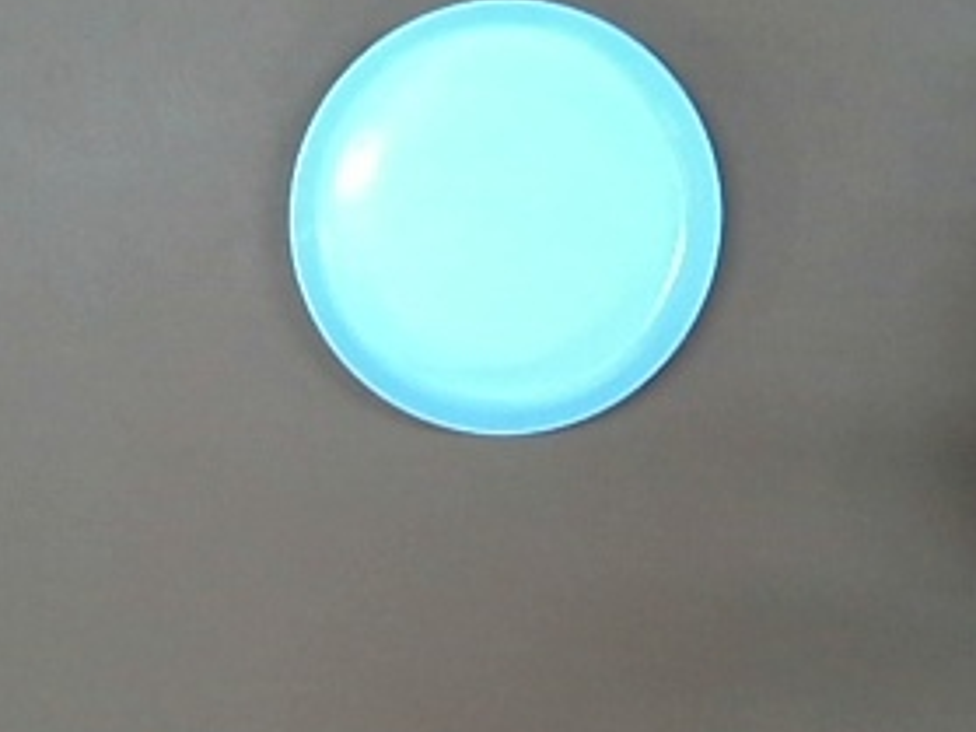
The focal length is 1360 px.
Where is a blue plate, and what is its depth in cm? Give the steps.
Pixel: (508, 190)
Opposite edges: (505, 1), (505, 432)
Size in pixels = 432 − 1 = 431 px
Actual size ≈ 18.5 cm
Distance = focal length × actual size / size in pixels = 1360 × 18.5 / 431 = 58.4 cm
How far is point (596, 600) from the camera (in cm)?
62.5
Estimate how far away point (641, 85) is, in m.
0.578
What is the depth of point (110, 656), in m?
0.641
